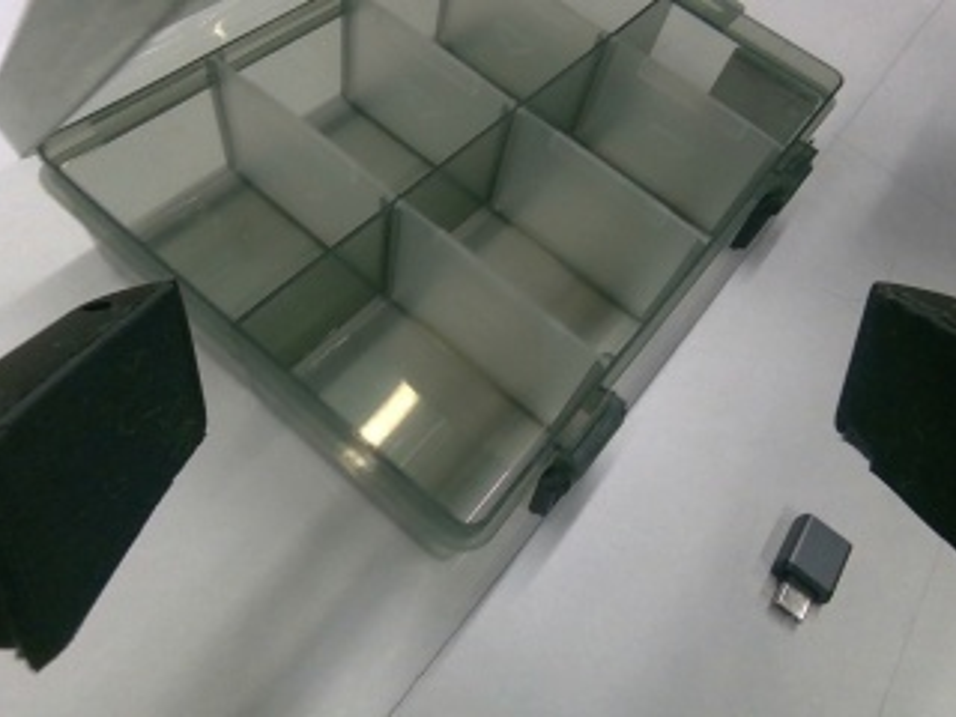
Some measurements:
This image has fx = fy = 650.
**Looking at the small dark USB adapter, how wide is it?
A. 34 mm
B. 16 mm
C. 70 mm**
B

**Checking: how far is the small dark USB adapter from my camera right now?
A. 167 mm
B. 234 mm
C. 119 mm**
A

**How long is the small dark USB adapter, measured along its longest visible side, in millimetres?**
24 mm.

